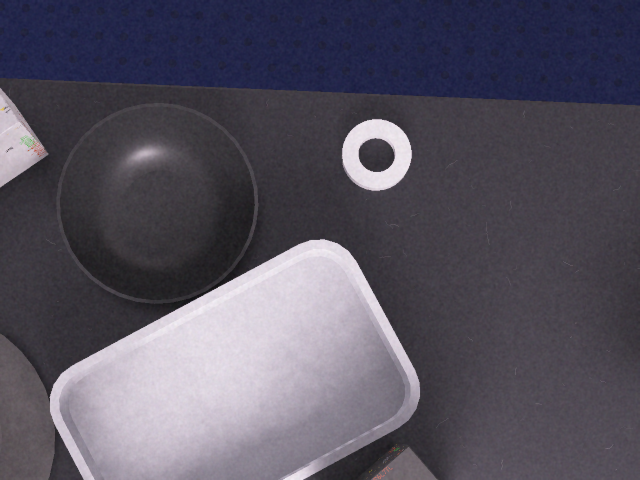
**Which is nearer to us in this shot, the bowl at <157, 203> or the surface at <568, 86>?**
The bowl at <157, 203>

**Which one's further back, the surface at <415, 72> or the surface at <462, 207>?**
The surface at <415, 72>

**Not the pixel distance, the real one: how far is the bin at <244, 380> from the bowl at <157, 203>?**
17 cm

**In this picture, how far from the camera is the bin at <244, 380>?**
183 cm

